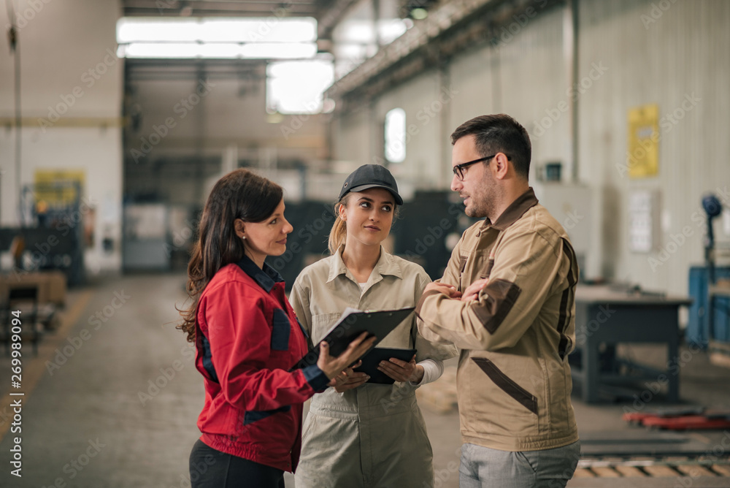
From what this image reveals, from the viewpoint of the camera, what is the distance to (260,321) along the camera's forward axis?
1.67 meters

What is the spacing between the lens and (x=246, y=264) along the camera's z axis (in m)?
1.81

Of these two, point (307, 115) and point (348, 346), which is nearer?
point (348, 346)

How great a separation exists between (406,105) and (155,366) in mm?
12625

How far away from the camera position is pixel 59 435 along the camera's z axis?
5035mm

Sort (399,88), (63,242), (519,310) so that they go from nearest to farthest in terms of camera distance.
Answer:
1. (519,310)
2. (63,242)
3. (399,88)

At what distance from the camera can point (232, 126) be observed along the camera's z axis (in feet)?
79.0

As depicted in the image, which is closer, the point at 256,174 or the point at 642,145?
the point at 256,174

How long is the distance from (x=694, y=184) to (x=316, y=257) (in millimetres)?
6750

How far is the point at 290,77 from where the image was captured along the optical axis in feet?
74.2

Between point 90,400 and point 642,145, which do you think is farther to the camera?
point 642,145

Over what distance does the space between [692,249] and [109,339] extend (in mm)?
8449

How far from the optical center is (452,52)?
15000 millimetres

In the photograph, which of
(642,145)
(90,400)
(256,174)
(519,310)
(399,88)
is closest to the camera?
(519,310)

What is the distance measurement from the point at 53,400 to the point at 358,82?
14387mm

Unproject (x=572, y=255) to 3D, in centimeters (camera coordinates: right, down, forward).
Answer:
(59, 3, 175)

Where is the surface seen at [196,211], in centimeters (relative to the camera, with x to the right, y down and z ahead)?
(-535, -103, 1958)

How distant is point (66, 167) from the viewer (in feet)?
63.2

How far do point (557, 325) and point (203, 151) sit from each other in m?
23.1

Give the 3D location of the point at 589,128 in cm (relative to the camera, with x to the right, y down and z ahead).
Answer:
(378, -194, 1036)

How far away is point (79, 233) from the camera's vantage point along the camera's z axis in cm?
1594

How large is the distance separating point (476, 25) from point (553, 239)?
12.8 metres

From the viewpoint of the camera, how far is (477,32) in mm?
13273
